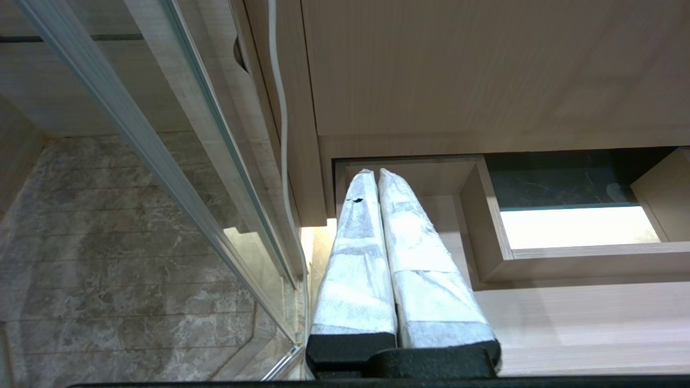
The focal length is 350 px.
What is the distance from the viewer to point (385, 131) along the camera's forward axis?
46.7 cm

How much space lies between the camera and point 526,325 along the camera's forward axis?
55.3 centimetres

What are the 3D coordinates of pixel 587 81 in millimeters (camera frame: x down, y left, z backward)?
(-139, -277, -405)

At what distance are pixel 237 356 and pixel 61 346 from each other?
0.39 m

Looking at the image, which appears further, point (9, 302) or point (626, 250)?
point (9, 302)

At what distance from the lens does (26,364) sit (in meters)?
0.72

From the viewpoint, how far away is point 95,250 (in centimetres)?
86.6

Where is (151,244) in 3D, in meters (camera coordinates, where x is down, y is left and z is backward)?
(0.115, 0.506, -0.882)

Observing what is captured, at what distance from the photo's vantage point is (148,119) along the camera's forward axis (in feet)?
0.65

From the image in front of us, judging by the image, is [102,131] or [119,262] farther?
[102,131]

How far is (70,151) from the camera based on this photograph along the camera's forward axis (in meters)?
1.04

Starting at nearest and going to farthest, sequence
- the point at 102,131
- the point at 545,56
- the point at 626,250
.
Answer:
1. the point at 545,56
2. the point at 626,250
3. the point at 102,131

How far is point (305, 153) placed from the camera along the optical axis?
0.50 meters

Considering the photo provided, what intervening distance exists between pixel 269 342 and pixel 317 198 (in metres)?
0.38

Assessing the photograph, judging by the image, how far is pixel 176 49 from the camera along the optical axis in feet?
0.83

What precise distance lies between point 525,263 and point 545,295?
112 millimetres

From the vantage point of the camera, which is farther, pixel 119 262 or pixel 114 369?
pixel 119 262

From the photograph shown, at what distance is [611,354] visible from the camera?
53.4 centimetres

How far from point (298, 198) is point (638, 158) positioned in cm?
69.4

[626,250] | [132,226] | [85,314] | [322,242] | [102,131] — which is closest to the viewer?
[626,250]

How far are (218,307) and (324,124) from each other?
568 mm

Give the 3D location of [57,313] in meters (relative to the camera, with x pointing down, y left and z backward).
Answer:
(0.258, 0.665, -0.781)

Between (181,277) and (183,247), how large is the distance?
0.08 meters
